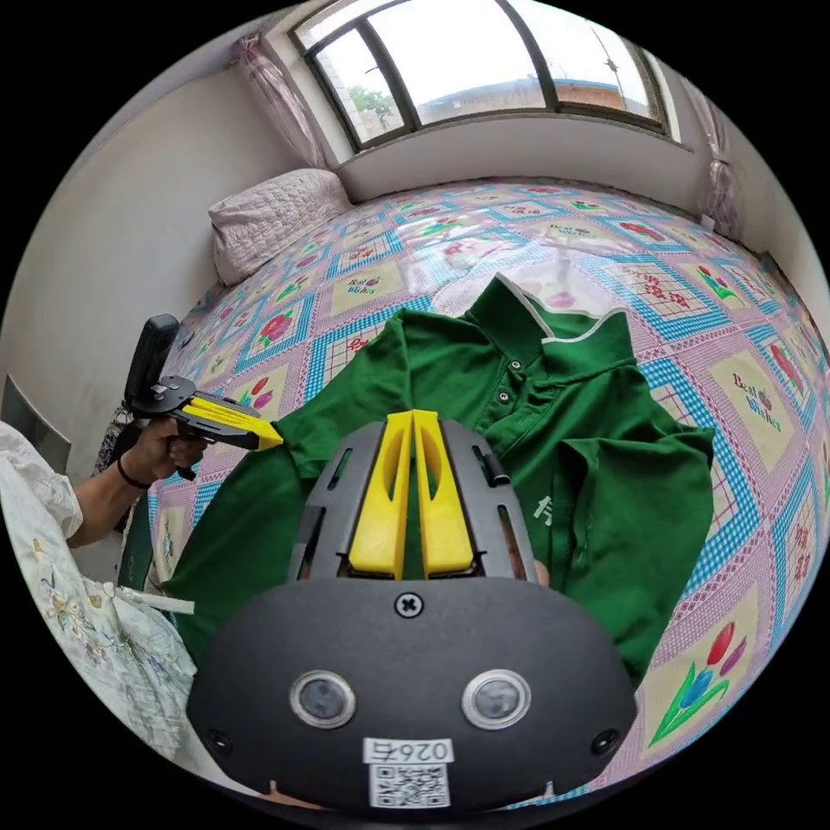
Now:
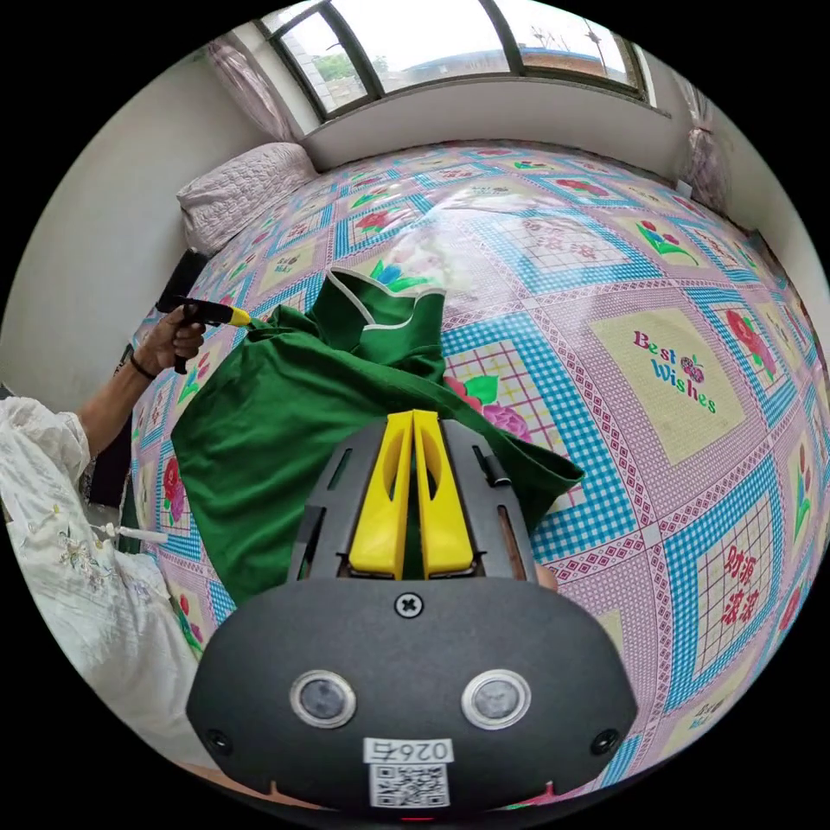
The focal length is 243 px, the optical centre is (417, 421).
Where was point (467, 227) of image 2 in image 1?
[578, 268]
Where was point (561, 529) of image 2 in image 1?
[730, 535]
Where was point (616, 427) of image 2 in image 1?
[742, 452]
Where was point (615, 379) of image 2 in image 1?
[733, 414]
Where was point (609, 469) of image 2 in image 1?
[744, 484]
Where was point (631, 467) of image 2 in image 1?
[753, 480]
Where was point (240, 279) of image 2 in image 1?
[296, 300]
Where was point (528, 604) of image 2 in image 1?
on the gripper
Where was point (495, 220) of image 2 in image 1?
[598, 263]
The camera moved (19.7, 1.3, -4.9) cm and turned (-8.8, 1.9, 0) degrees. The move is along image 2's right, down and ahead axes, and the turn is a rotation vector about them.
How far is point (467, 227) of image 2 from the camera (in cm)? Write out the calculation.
In image 1: (578, 268)
Lens distortion: too large to triangulate
Estimated depth ≈ 34.7 cm
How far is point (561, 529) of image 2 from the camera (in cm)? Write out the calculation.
In image 1: (730, 535)
Lens distortion: too large to triangulate
Estimated depth ≈ 16.4 cm
